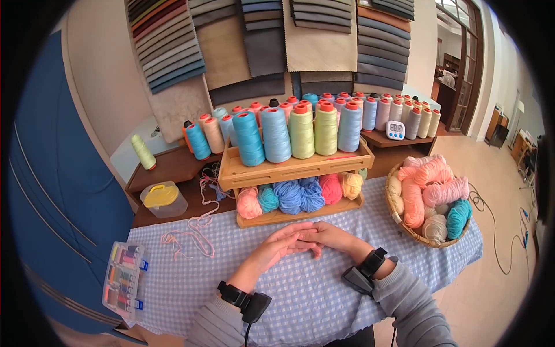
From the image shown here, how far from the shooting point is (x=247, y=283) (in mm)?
299

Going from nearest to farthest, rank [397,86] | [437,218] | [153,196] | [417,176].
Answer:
[437,218] → [417,176] → [153,196] → [397,86]

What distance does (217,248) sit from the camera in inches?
15.74

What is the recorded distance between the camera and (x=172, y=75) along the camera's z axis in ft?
1.281

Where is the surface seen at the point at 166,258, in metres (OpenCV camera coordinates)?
(-0.304, 0.216, 0.379)

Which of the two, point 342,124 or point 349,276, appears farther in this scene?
point 342,124

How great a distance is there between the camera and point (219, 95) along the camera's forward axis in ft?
1.683

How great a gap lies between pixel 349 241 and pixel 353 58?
1.663 ft

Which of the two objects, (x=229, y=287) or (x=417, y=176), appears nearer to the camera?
(x=229, y=287)

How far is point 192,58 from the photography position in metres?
0.359

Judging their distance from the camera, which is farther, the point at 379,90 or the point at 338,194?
the point at 379,90

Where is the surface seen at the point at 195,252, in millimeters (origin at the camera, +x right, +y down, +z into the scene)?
(-214, 189, 395)

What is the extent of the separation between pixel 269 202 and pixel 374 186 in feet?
1.021

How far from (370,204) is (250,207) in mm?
314

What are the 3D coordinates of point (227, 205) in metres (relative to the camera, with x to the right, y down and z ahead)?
(-0.147, 0.075, 0.494)

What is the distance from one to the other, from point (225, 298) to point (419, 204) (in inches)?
18.76

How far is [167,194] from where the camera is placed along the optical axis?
438 millimetres

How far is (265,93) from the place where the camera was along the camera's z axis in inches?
20.67

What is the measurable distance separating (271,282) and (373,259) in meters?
0.215

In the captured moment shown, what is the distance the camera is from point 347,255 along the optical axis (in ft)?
1.163

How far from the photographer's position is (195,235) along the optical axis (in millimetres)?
428

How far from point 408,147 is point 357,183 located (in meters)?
0.417

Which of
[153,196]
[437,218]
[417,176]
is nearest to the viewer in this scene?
[437,218]
